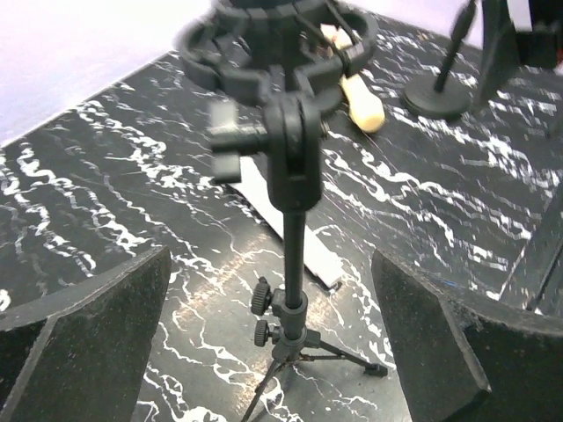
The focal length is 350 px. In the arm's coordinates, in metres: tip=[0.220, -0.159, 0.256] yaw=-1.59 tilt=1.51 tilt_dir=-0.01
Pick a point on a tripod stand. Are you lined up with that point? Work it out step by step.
Tripod stand: at (295, 220)
Where the gripper would land if it went straight down: (270, 255)
Offset right in the picture ≈ 0.010 m
Offset up in the picture ≈ 0.005 m
Picture right, in the arm's axes = (cos(yaw), sin(yaw)) = (cos(-1.59), sin(-1.59)) = (-0.019, -1.000)
Picture up, in the arm's axes = (-sin(yaw), cos(yaw)) = (1.000, -0.019)
Move = offset right × picture right + offset up × picture up = 0.010 × (-0.019, -1.000) + 0.005 × (1.000, -0.019) = (0.005, -0.010) m
Target = tip + move = (0.220, -0.159) + (0.005, -0.010) = (0.225, -0.169) m
Length of the move = √(0.005² + (-0.010)²) = 0.011 m
Lined up (within 0.02 m)? 0.011 < 0.02, so yes
